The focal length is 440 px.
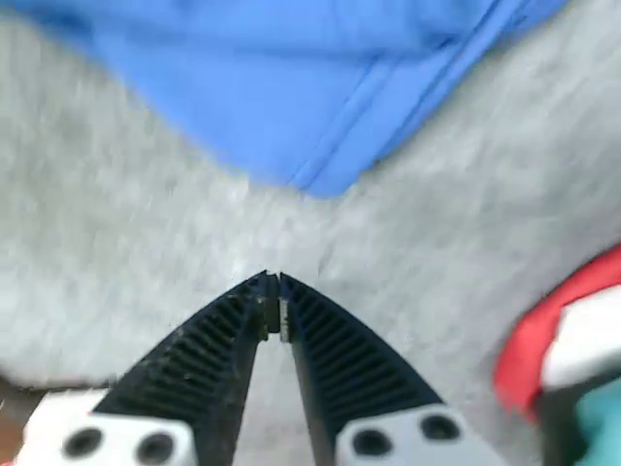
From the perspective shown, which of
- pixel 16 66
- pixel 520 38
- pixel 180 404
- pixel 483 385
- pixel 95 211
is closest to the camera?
pixel 180 404

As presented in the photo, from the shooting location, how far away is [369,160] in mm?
157

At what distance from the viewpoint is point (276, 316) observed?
127 millimetres

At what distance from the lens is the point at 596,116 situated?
5.80 inches

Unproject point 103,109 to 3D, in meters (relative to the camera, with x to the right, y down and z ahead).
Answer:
(-0.074, -0.043, 0.163)

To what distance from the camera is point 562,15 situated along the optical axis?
0.434 feet

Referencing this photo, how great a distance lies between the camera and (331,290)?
0.656 feet

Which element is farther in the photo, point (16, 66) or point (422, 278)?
point (422, 278)

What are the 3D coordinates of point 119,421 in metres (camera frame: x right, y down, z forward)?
(-0.032, 0.034, 0.077)

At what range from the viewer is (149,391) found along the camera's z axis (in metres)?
0.087

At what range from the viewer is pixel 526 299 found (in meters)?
0.192

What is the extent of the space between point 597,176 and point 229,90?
0.440 feet

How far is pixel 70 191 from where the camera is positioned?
0.185m

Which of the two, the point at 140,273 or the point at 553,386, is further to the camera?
the point at 140,273

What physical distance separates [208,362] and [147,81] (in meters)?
0.105

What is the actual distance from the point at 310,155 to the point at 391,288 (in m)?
0.073

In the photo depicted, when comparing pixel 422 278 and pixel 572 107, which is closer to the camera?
pixel 572 107

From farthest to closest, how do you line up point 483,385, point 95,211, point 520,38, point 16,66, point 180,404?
point 483,385, point 95,211, point 16,66, point 520,38, point 180,404

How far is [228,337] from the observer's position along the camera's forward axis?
105mm

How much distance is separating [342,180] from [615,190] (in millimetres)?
99

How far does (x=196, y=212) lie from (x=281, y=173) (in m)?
0.043

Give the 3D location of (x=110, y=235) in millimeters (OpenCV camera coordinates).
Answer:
(-86, 4, 196)

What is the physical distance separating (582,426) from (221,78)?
0.542ft
